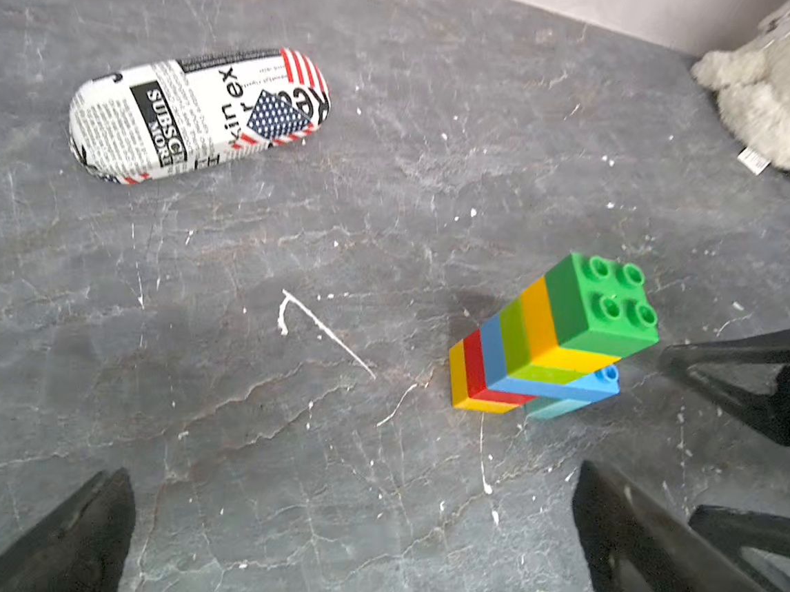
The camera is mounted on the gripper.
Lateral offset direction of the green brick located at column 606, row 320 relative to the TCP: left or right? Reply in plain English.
Right, judging by the image.
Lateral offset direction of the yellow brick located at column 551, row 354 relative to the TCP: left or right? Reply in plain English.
Right, judging by the image.
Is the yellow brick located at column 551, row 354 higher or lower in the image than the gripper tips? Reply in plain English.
In the image, the yellow brick located at column 551, row 354 appears higher than the gripper tips.
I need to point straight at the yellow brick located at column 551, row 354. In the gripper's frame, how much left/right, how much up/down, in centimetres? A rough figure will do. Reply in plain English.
The gripper should go 8 centimeters to the right and 4 centimeters down.
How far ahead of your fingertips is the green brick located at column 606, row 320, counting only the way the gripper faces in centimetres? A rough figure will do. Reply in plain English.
8 centimeters in the pointing direction.
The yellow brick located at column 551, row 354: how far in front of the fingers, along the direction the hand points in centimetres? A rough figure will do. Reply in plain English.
Estimated 9 centimeters.
